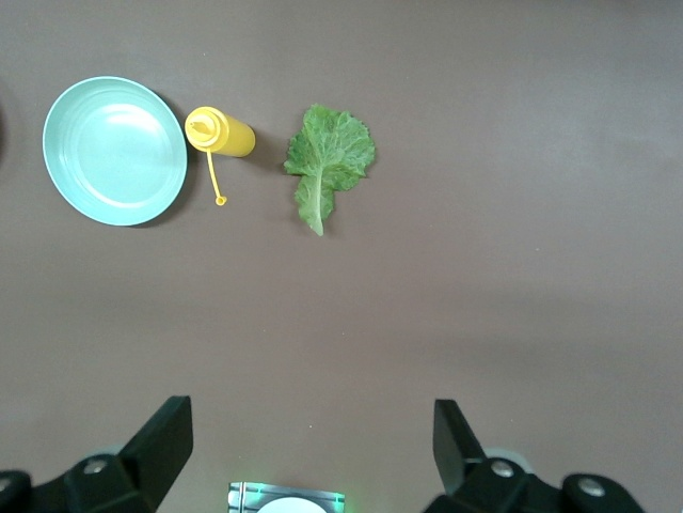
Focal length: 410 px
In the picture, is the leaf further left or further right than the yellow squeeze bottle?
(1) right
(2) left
1
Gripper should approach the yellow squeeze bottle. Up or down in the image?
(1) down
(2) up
2
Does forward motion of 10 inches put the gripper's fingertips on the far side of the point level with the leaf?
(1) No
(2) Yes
1
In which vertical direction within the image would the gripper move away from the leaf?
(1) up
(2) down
2
